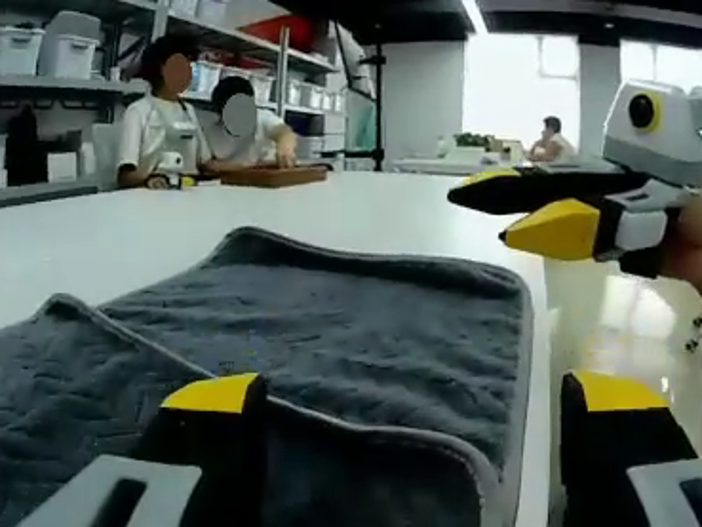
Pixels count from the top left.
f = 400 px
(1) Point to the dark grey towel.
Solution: (x=324, y=335)
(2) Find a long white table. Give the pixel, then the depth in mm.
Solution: (x=78, y=248), 482 millimeters
